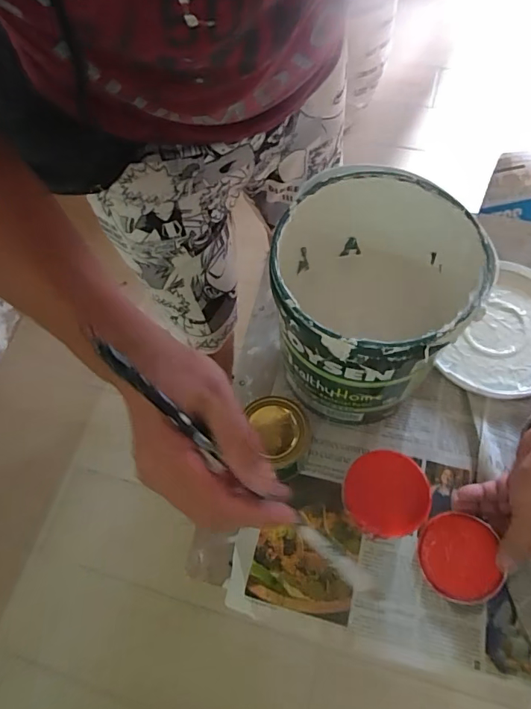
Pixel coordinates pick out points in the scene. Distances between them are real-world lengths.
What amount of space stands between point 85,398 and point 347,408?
2.974 feet

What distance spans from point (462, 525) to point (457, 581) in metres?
0.051

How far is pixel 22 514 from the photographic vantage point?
1062 mm

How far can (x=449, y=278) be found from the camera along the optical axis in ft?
1.440

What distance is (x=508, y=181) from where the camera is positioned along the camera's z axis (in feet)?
1.854

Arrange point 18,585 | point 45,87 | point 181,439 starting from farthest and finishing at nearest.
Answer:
1. point 18,585
2. point 45,87
3. point 181,439

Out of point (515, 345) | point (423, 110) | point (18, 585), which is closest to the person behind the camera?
point (515, 345)

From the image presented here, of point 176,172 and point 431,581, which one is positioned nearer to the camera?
point 431,581

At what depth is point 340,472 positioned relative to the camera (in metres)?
0.501

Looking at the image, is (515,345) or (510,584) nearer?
(510,584)

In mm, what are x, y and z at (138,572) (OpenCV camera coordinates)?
(-272, 467, 987)

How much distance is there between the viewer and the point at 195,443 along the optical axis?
0.276 meters

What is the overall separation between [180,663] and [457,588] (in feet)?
2.196

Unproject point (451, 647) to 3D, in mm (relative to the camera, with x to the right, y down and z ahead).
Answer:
(170, 267, 421)

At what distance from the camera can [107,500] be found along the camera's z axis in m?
1.080

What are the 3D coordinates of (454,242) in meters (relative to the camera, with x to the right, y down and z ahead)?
(0.166, -0.098, 0.406)

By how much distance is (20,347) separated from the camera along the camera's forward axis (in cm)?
123.3

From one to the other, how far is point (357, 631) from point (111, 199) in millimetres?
515

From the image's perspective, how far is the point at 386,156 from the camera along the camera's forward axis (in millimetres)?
1532

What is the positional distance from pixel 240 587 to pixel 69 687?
66.1 centimetres

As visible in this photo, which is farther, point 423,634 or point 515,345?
point 515,345

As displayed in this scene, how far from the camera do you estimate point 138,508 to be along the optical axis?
106.8cm

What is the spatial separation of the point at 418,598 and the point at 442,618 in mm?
26
